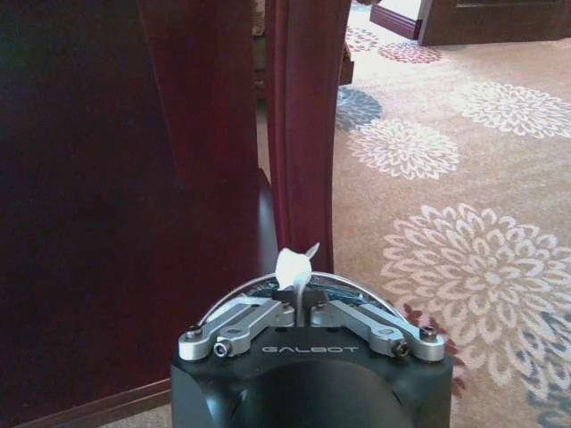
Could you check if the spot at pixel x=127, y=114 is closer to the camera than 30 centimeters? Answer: Nope
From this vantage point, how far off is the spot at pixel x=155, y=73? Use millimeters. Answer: 610 millimeters
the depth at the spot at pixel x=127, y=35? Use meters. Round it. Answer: 0.56 meters
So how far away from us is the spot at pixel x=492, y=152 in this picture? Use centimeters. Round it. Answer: 100 centimeters
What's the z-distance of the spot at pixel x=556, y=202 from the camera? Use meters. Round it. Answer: 0.84 meters
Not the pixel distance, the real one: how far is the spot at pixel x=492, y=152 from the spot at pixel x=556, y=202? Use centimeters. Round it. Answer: 23 centimeters
